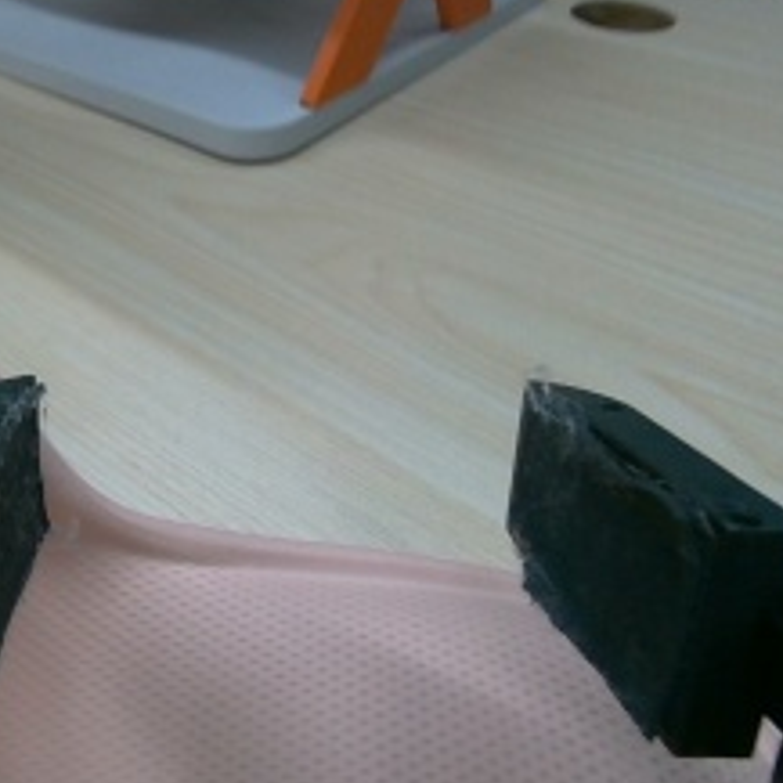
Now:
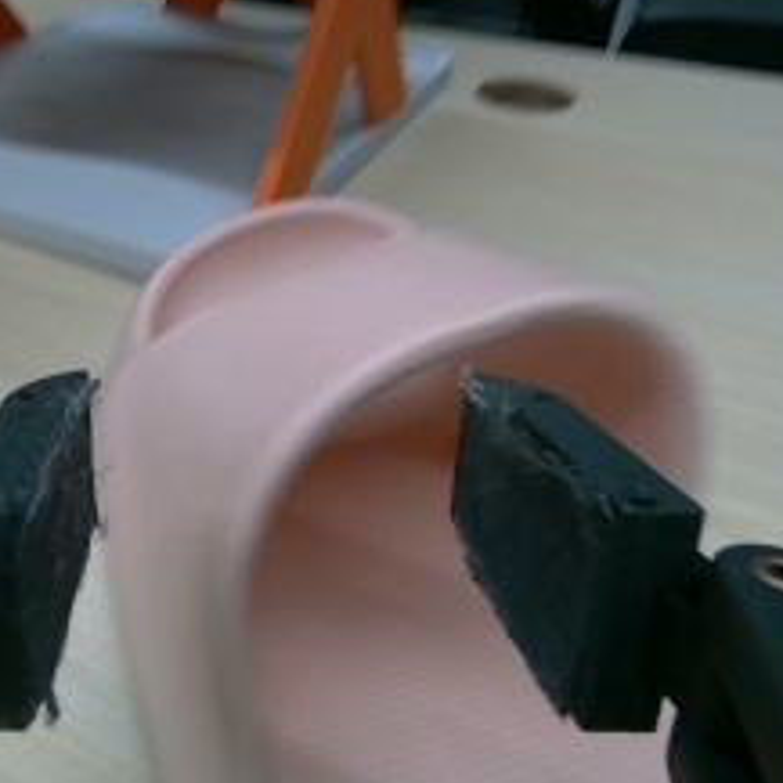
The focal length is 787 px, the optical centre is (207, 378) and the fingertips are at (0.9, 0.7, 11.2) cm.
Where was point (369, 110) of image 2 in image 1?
[444, 14]
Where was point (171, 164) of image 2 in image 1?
[243, 51]
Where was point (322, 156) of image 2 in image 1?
[386, 53]
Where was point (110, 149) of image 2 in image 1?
[192, 36]
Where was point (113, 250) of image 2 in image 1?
[173, 120]
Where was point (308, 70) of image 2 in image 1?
out of view
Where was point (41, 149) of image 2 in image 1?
[130, 33]
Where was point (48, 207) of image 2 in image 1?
[124, 80]
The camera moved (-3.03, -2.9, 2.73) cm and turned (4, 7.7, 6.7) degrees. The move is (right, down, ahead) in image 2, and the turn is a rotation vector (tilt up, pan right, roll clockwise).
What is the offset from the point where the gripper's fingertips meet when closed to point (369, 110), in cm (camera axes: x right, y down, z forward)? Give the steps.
Match in image 1: (444, 14)
Lens distortion: small
With the camera's turn undone = (444, 14) rotated by (-4, -7.7, -6.7) degrees = (289, 70)
Parallax in x = 289 − 369 = -80 px
Pixels from centre = 289 − 207 = 82 px
Depth = (focal length × move right − pixels from centre × move ahead) ÷ parallax = (787 × (-3.03) − 82 × 2.73) ÷ (-80) = (-2384.61 − 223.86) ÷ (-80) = -2608.47 ÷ (-80) = 32.6 cm
Right of the camera = (x − centre x) × depth ÷ focal length = (369 − 207) × 32.6 ÷ 787 = 6.7 cm
Down from the camera = (y − centre y) × depth ÷ focal length = (110 − 378) × 32.6 ÷ 787 = -11.1 cm
Offset = (right, down, depth) − fingertips = (6.7, -11.1, 32.6) − (0.9, 0.7, 11.2) = (5.8, -11.8, 21.4) cm
Between the fingers? no
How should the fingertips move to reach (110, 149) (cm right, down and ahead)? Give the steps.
Match in image 1: (192, 36)
Lens distortion: small
With the camera's turn undone = (192, 36) rotated by (-4, -7.7, -6.7) degrees = (51, 105)
Parallax in x = 51 − 110 = -59 px
Pixels from centre = 51 − 207 = -156 px
Depth = (focal length × move right − pixels from centre × move ahead) ÷ parallax = (787 × (-3.03) − (-156) × 2.73) ÷ (-59) = (-2384.61 − (-425.88)) ÷ (-59) = -1958.73 ÷ (-59) = 33.2 cm
Right of the camera = (x − centre x) × depth ÷ focal length = (110 − 207) × 33.2 ÷ 787 = -4.1 cm
Down from the camera = (y − centre y) × depth ÷ focal length = (149 − 378) × 33.2 ÷ 787 = -9.7 cm
Offset = (right, down, depth) − fingertips = (-4.1, -9.7, 33.2) − (0.9, 0.7, 11.2) = (-5.0, -10.4, 22.0) cm
Between the fingers? no
